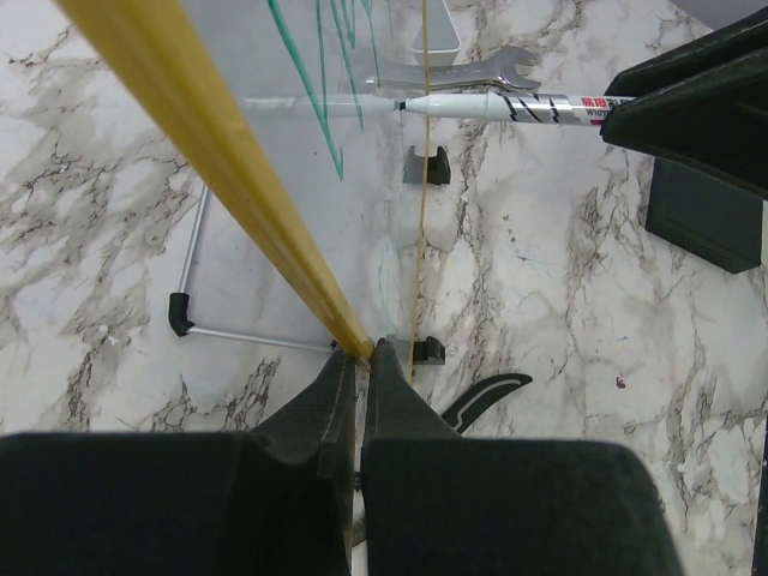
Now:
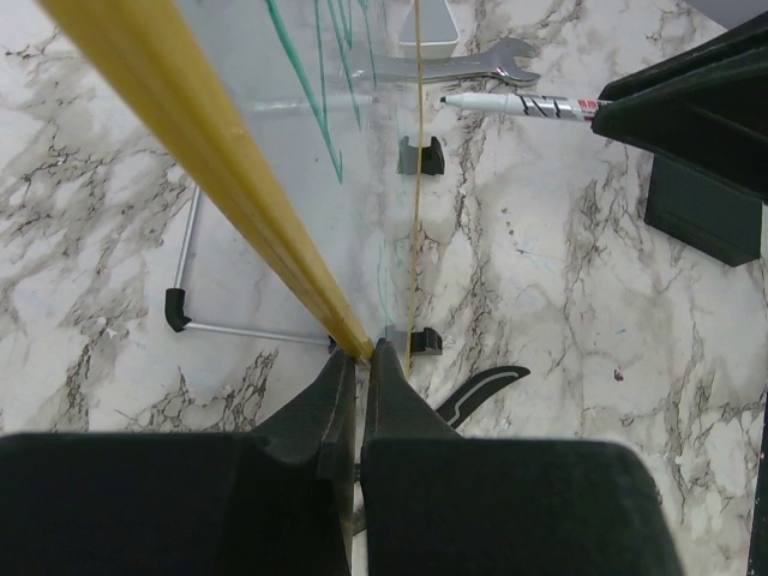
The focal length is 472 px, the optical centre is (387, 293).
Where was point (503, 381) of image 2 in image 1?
[505, 388]
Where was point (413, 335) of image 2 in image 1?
[416, 344]
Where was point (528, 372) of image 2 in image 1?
[530, 380]
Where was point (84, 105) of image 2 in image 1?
[87, 112]
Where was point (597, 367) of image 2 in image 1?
[599, 375]
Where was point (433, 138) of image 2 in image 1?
[440, 148]
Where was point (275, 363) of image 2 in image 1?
[277, 370]
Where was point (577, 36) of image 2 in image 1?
[577, 44]
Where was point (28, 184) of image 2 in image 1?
[30, 191]
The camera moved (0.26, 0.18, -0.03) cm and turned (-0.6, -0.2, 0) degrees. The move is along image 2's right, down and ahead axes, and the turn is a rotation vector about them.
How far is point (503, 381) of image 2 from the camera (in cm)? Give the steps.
Same point in image 1: (505, 388)
Lens distortion: small
With the camera's turn undone = (505, 388) rotated by (0.6, 0.2, 0) degrees = (507, 383)
Disparity in x = 507 - 503 = 4 px, too small to triangulate
Depth ≈ 32.4 cm
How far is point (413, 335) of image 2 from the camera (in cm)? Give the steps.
Same point in image 1: (416, 344)
Lens distortion: small
With the camera's turn undone = (416, 344) rotated by (0.6, 0.2, 0) degrees = (418, 339)
Disparity in x = 418 - 413 = 5 px, too small to triangulate
Depth ≈ 31.4 cm
